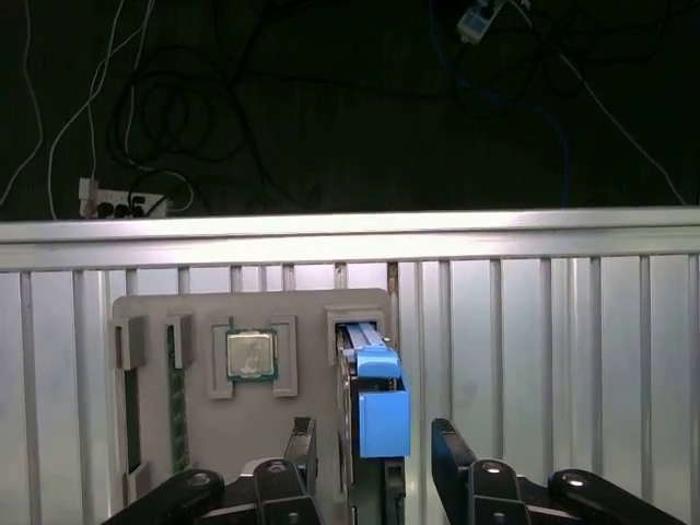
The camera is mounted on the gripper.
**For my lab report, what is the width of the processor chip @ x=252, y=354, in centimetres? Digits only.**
3.5

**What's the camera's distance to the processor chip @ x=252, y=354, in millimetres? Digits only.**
308

